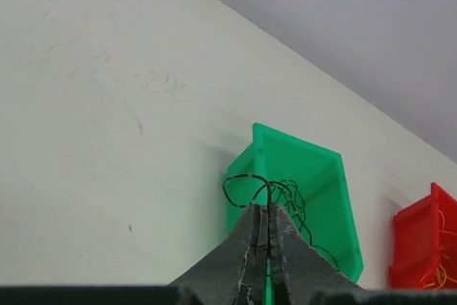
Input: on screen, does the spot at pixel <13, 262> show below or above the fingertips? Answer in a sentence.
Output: The spot at pixel <13, 262> appears below the fingertips in the picture.
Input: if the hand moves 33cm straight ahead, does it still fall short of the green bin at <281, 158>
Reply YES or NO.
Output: NO
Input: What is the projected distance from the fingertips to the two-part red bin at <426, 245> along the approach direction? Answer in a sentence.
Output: Projected onto the approach axis, the distance from the fingertips to the two-part red bin at <426, 245> comes to 7in.
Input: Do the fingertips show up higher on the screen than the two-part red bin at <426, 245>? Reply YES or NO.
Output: YES.
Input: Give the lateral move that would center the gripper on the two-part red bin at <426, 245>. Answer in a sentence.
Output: The TCP must translate sideways to align with the two-part red bin at <426, 245>, by 8in to the right.
